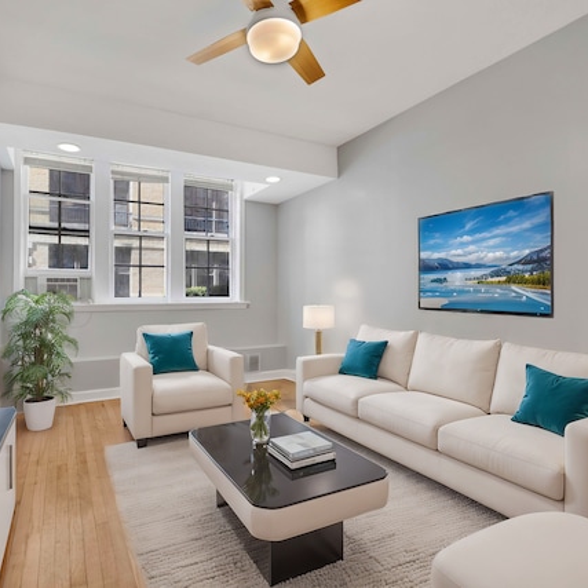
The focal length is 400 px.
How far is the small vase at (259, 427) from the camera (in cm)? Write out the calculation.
Endpoints: (264, 410), (263, 446)
True size ≈ 19.6 cm
Apparent size = √((264 − 263)² + (446 − 410)²) = 36 px
Depth = focal length × true size ÷ apparent size = 400 × 19.6 ÷ 36 = 217.8 cm
